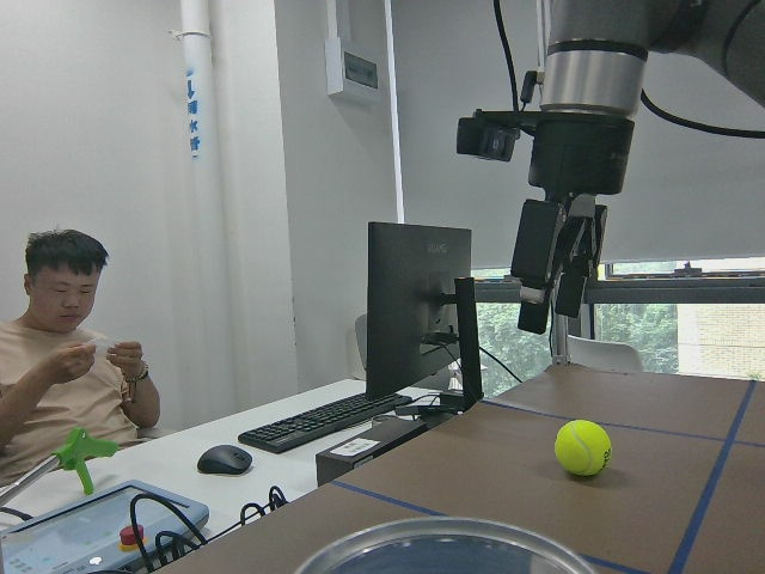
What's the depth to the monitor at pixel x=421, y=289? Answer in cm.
Approx. 111.6 centimetres
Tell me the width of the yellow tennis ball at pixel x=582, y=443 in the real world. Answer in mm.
Approx. 66 millimetres
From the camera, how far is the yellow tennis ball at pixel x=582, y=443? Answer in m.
Approx. 0.675 metres
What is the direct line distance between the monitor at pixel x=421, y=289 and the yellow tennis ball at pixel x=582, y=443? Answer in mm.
Approx. 507 millimetres
